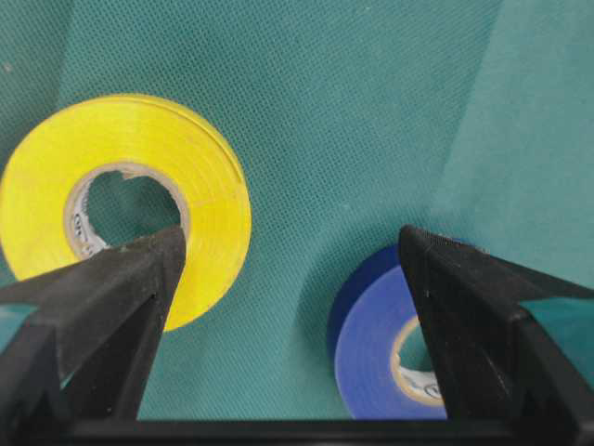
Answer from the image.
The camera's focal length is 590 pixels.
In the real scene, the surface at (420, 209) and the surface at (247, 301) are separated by 70 millimeters, point to point.
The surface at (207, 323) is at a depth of 210 millimeters.
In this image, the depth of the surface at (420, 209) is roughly 209 millimeters.
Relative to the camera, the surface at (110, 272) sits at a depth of 120 millimeters.
